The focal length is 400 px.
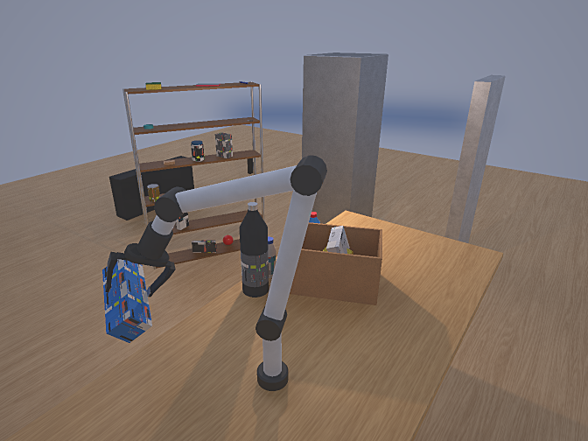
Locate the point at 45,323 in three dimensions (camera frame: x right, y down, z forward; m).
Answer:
(-1.473, 0.612, 2.328)

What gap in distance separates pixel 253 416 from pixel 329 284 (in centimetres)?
48.8

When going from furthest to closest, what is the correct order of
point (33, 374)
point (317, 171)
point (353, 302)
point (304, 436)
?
point (33, 374)
point (353, 302)
point (304, 436)
point (317, 171)

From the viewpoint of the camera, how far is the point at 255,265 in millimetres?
1245

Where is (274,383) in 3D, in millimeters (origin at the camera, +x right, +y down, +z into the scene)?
(-47, 386, 944)

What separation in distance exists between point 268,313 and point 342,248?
0.467 metres

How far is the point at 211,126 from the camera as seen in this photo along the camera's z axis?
8.726 feet

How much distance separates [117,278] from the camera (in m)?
0.975

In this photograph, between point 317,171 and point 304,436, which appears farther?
point 304,436

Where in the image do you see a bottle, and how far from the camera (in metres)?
(254, 253), 1.226 metres

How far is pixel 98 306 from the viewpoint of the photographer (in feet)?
8.128

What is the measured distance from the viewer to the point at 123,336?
911 millimetres

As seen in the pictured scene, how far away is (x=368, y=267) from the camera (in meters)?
1.216

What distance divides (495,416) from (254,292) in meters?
1.325

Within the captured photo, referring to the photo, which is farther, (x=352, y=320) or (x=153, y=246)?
(x=352, y=320)

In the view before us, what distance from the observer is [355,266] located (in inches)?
48.17

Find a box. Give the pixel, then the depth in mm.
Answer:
[126, 302], 910 mm

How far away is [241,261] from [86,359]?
1378 mm

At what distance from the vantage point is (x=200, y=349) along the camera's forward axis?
3.542 feet
